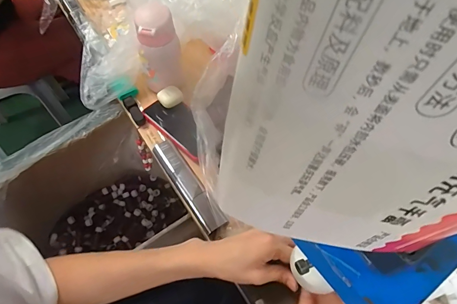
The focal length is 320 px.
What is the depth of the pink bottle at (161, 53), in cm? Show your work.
Edges: (149, 3), (168, 87)
Actual span ≈ 16.0 cm
Span in the image = sqrt((168 - 149)^2 + (87 - 3)^2) = 86 px
Distance = focal length * actual span / span in the image = 320 * 16.0 / 86 = 59.5 cm
